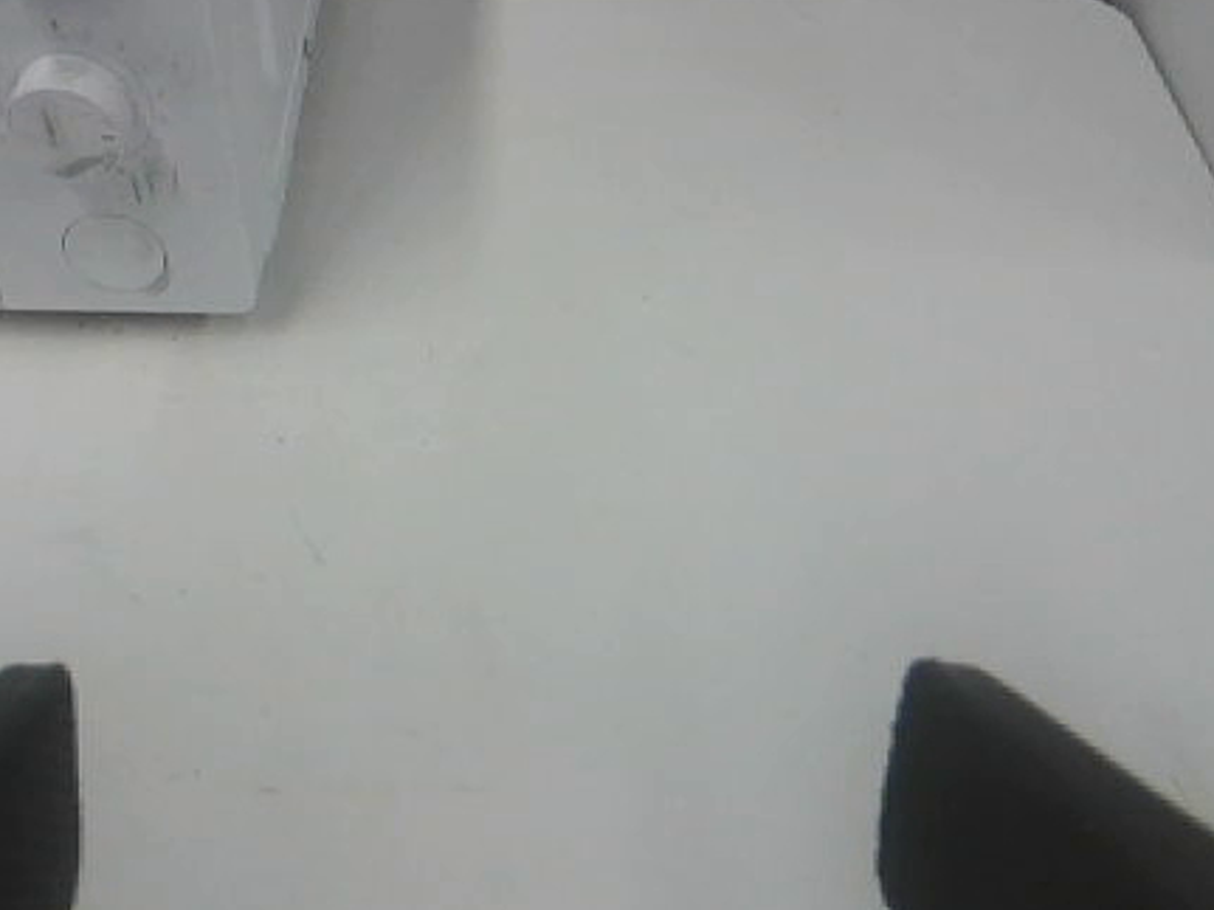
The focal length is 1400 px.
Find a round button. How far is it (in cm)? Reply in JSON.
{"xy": [119, 254], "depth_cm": 49.4}
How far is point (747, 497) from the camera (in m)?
0.481
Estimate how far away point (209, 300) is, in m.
0.511
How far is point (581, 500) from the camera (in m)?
0.480
